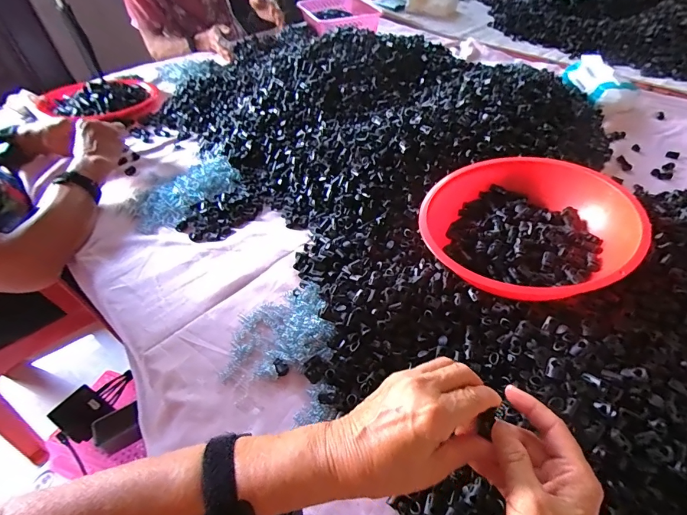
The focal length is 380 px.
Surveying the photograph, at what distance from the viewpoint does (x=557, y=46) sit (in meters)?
1.077

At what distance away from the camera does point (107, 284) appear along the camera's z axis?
54.3 cm

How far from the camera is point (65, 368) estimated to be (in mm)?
1281

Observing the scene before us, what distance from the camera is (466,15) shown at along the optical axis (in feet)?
4.423

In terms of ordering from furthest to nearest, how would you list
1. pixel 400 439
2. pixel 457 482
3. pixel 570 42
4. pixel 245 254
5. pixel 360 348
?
pixel 570 42 → pixel 245 254 → pixel 360 348 → pixel 457 482 → pixel 400 439

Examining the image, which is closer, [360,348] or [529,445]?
[529,445]

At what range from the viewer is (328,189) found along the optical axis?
62.4cm

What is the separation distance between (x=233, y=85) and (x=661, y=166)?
0.869 metres

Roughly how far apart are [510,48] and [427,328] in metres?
1.032

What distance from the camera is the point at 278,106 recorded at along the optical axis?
2.471ft

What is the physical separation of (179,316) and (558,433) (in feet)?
1.458

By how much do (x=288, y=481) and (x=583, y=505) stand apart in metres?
0.197

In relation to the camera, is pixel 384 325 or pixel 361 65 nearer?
pixel 384 325

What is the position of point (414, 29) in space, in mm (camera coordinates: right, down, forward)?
(234, -741, 1268)

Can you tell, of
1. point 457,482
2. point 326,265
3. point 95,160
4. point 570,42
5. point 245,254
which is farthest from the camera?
point 570,42

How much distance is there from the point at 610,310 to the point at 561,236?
112mm

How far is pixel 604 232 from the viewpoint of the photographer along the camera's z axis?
0.466 m

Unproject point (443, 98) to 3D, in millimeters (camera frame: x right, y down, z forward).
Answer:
(174, -275, 666)

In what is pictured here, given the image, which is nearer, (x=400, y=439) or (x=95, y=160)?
(x=400, y=439)

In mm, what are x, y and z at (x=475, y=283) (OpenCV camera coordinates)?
(157, 32, 444)

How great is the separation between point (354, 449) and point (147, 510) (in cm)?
13.8

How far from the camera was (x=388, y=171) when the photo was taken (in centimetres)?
58.7

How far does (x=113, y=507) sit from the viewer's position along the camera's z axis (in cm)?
24.6
